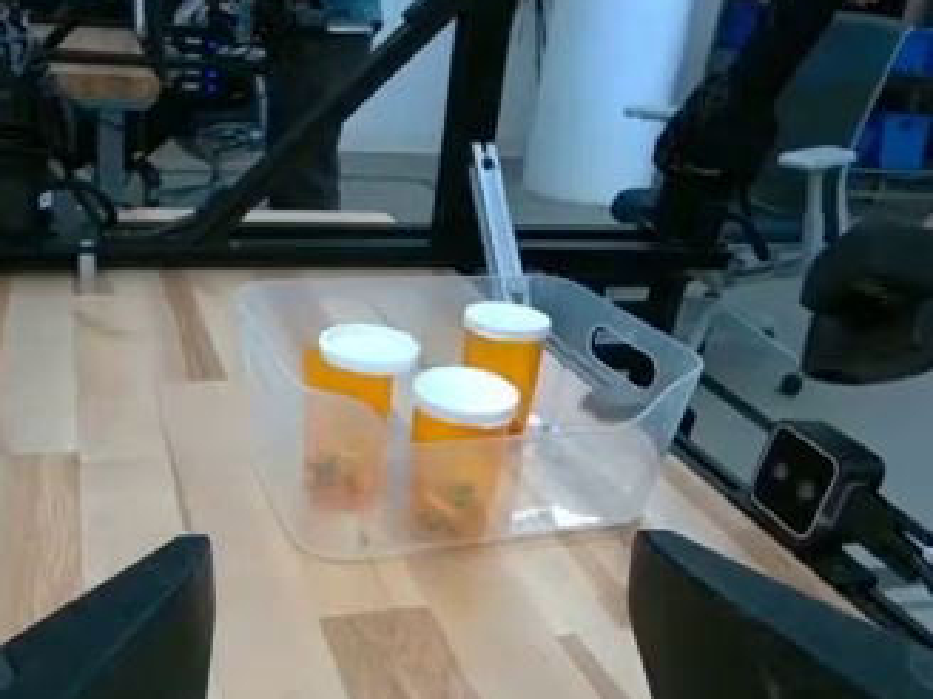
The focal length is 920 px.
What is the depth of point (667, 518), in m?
0.46
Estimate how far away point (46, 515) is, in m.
0.41
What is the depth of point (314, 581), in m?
0.39
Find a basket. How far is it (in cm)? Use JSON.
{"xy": [578, 475], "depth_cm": 41.8}
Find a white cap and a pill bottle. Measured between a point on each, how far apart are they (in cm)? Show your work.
White cap: pixel (465, 393), depth ≈ 39.8 cm
Pill bottle: pixel (502, 325), depth ≈ 43.0 cm
Gap in the image plane ≈ 3.9 cm
Depth gap = 43.0 − 39.8 = 3.2 cm
Straight-line distance = √(gap in the image plane² + depth gap²) = √(3.9² + 3.2²) = 5.0 cm
